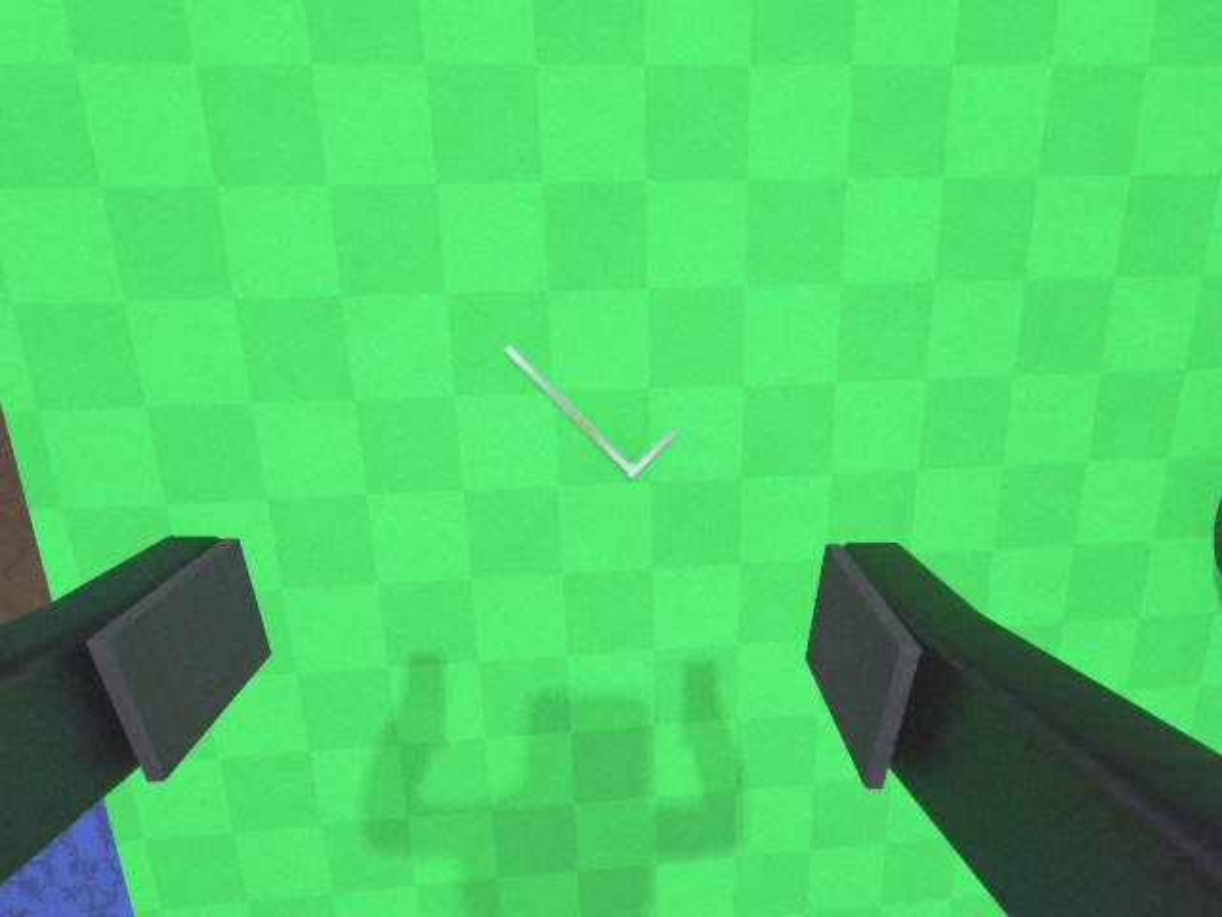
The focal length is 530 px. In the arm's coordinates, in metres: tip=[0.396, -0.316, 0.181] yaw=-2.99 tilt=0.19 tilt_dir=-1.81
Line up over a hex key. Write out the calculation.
Hex key: at (585, 421)
Where the gripper would land: (557, 458)
Error right in the picture ≈ 0.010 m
Error up in the picture ≈ 0.015 m
Picture right, in the arm's axes = (cos(yaw), sin(yaw)) = (cos(-2.99), sin(-2.99)) = (-0.989, -0.151)
Picture up, in the arm's axes = (-sin(yaw), cos(yaw)) = (0.151, -0.989)
Move = error right · picture right + error up · picture up = 0.010 · (-0.989, -0.151) + 0.015 · (0.151, -0.989) = (-0.008, -0.016) m
New position = tip + move = (0.396, -0.316) + (-0.008, -0.016) = (0.388, -0.332) m
Distance to move = √((-0.008)² + (-0.016)²) = 0.018 m
Lined up before moving (within 0.02 m)? 0.018 < 0.02, so yes
